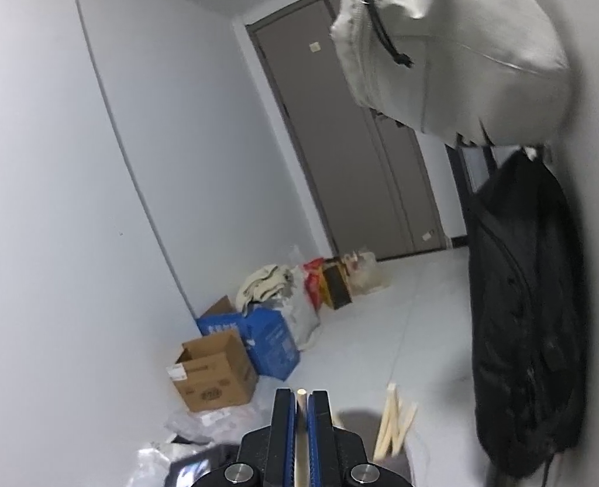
Of pixel column 254, row 83 and pixel column 529, row 290, which one is farther from the camera? Format: JSON
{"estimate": "pixel column 254, row 83"}
Of pixel column 353, row 301 and pixel column 455, row 405, which one is farther from the camera? Format: JSON
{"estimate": "pixel column 353, row 301"}
Of pixel column 32, row 78 and pixel column 276, row 136, which one is farther from the camera? Format: JSON
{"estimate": "pixel column 276, row 136"}
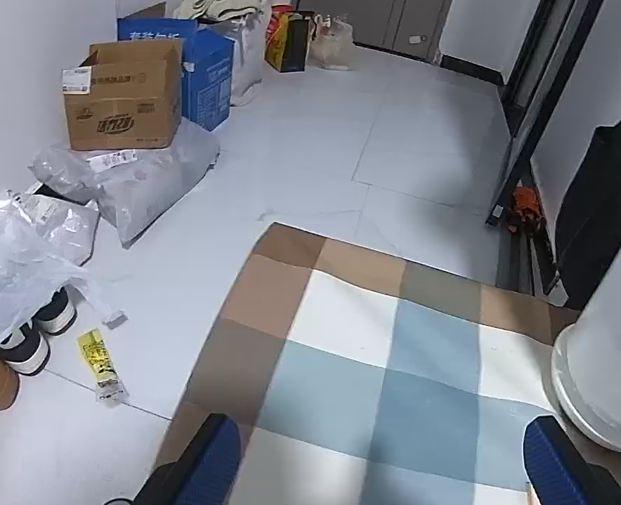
Of pixel column 159, row 171 and pixel column 73, row 437, which one is farther from the camera? Format: JSON
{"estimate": "pixel column 159, row 171"}
Of pixel column 254, row 64 and pixel column 213, row 461, which one is farther from the camera? Format: JSON
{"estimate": "pixel column 254, row 64"}
Of pixel column 403, row 255 and pixel column 41, row 315, which one is farther from the camera? Format: JSON
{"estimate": "pixel column 403, row 255"}
